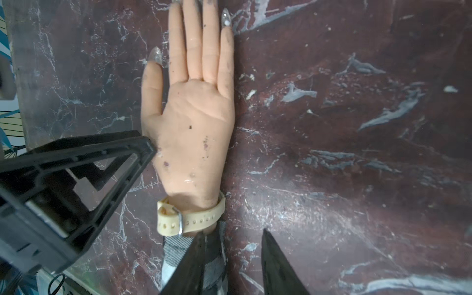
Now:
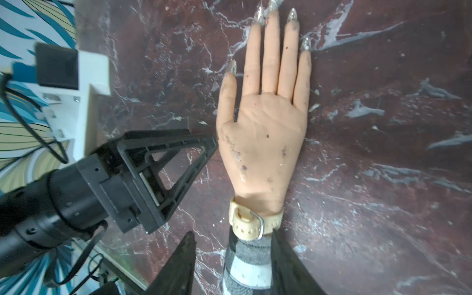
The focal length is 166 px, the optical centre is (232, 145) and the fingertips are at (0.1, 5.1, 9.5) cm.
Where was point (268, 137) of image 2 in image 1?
[190, 128]
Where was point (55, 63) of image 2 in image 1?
out of view
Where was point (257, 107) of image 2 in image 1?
[180, 96]
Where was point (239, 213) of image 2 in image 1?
[165, 211]
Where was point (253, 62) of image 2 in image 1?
[176, 46]
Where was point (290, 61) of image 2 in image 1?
[209, 40]
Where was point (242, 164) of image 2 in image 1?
[164, 161]
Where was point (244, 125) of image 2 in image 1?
[167, 117]
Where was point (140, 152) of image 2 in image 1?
[26, 174]
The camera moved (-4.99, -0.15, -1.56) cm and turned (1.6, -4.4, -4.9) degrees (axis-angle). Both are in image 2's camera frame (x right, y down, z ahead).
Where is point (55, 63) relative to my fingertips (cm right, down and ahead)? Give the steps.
Same point in image 1: out of view, so can't triangulate
Estimated depth ≈ 12.7 cm
Right of the camera ≈ -13.6 cm
Down from the camera ≈ -5.8 cm
From the fingertips = (right, down, depth) - fingertips = (-13.6, -5.8, 12.7) - (0.1, 5.1, 9.5) = (-13.7, -10.9, 3.2) cm
Between the fingers? no
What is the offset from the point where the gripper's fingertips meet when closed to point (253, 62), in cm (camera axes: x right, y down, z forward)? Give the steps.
Same point in image 1: (176, 46)
Lens distortion: small
Corrected for the turn = (176, 46) rotated by (-1.6, 4.4, 4.9) degrees = (199, 50)
Disparity in x = 199 - 253 = -54 px
Pixels from centre = 199 - 232 = -33 px
Depth = (focal length × move right - pixels from centre × move ahead) / disparity = (166 × (-4.99) - (-33) × (-1.56)) / (-54) = (-828.34 - 51.48) / (-54) = -879.82 / (-54) = 16.3 cm
Right of the camera ≈ 2.1 cm
Down from the camera ≈ -7.6 cm
From the fingertips = (right, down, depth) - fingertips = (2.1, -7.6, 16.3) - (0.1, 5.1, 9.5) = (2.0, -12.7, 6.8) cm
Between the fingers? no
